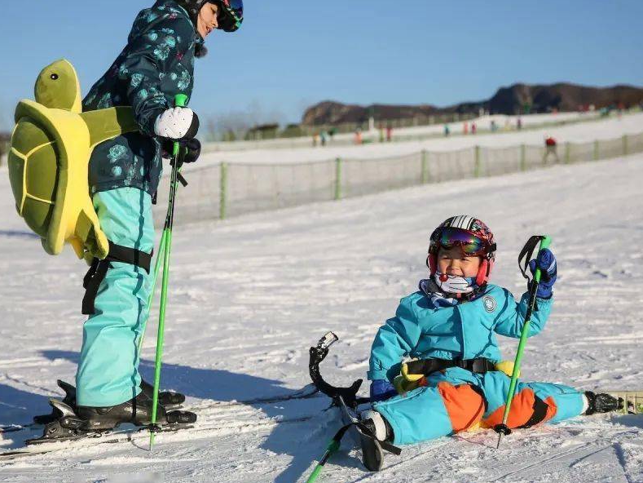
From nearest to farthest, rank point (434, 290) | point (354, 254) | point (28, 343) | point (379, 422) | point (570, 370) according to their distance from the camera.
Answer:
point (379, 422) → point (434, 290) → point (570, 370) → point (28, 343) → point (354, 254)

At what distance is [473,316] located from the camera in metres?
3.85

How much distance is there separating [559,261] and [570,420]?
7.35 m

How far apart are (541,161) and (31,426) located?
29281 millimetres

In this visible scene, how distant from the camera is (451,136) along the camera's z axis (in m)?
55.6

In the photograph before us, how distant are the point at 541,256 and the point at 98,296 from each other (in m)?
1.96

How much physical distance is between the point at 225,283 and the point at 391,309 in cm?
262

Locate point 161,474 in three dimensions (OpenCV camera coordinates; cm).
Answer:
(-62, 90, 324)

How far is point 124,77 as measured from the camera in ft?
11.8

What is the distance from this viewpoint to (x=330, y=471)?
321 cm

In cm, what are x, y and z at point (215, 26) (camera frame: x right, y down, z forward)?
(-51, -104, 404)

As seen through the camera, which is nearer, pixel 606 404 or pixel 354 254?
pixel 606 404

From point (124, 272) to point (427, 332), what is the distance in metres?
1.42

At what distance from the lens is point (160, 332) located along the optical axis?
3.70m

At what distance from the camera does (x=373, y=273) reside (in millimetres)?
10155

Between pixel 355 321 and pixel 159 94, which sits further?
pixel 355 321

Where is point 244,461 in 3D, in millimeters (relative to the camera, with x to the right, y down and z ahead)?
(-310, 892, 3379)

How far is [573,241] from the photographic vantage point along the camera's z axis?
13194 millimetres

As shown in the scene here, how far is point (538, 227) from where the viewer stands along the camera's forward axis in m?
15.4

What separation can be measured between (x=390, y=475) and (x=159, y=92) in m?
1.87

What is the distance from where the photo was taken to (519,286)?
9001 mm

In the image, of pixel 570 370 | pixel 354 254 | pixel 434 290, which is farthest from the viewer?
pixel 354 254
